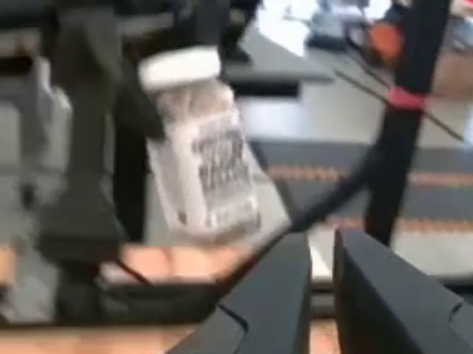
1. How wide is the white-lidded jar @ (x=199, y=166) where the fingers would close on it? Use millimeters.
55
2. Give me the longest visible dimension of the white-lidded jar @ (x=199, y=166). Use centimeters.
10.6
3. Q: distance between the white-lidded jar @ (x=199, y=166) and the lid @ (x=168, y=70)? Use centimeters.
5.6
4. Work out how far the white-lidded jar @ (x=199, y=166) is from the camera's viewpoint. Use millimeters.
324
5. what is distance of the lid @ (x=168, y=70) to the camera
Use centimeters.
32.5
